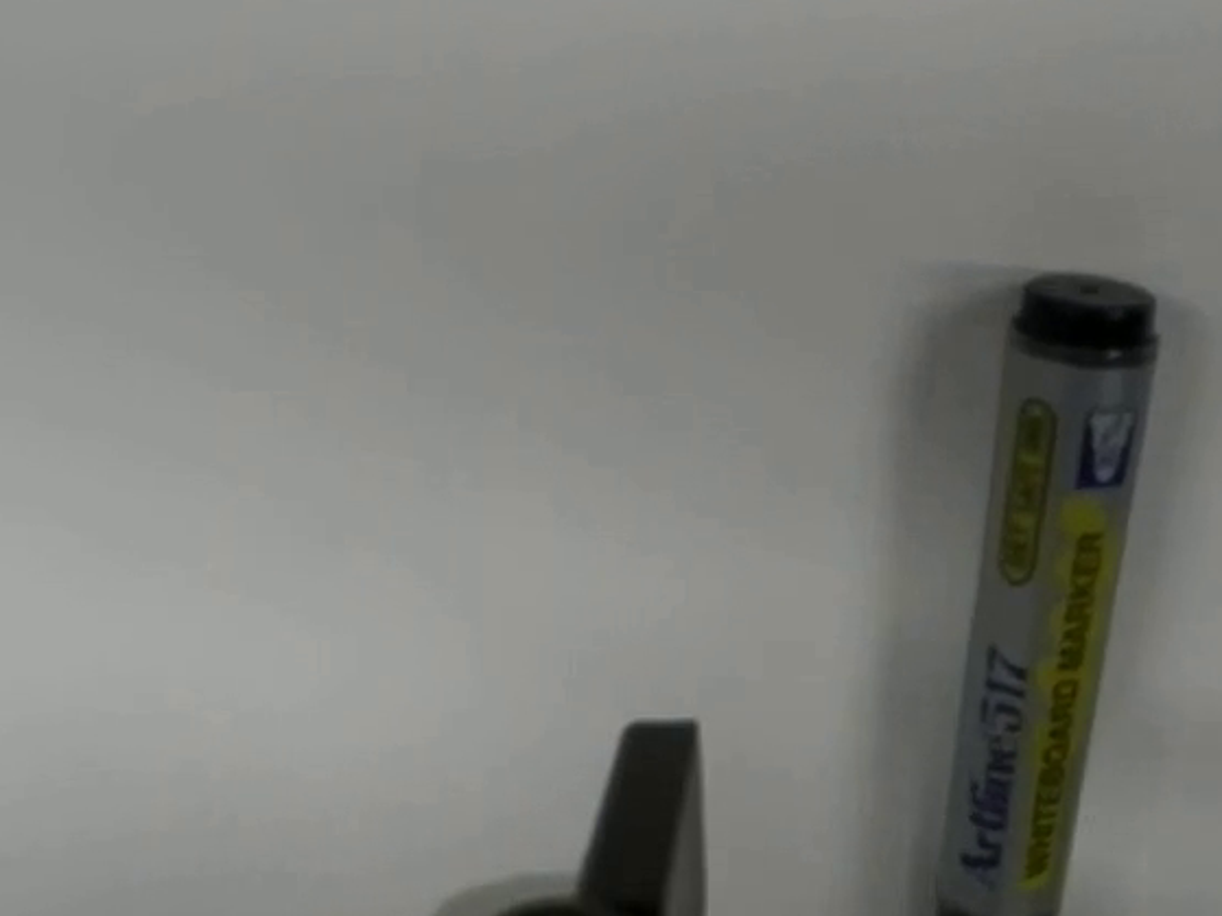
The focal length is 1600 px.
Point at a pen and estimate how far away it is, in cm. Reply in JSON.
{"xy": [1081, 333], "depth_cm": 19.2}
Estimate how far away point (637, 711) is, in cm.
23.5
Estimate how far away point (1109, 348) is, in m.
0.191
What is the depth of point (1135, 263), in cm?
20.3
